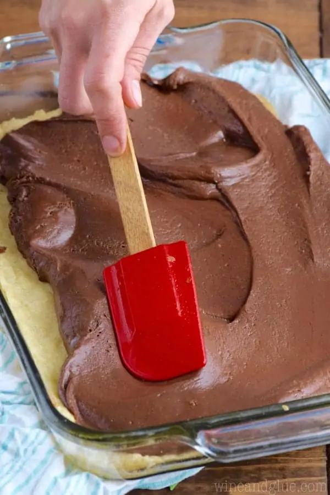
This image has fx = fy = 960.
Input: What's the grasp width for the wooden spatula handle @ (132,199)? I need it in millimetres. A rough figure will do.
Output: 17 millimetres
Input: The red silicone spatula — how wide is it in reality? I need it in millimetres. A rough figure will do.
Output: 54 millimetres
Input: Calculate the distance from the red silicone spatula @ (152,290) to the wooden spatula handle @ (132,199). I need it in millimetres. A rough figure will do.
Output: 65 millimetres
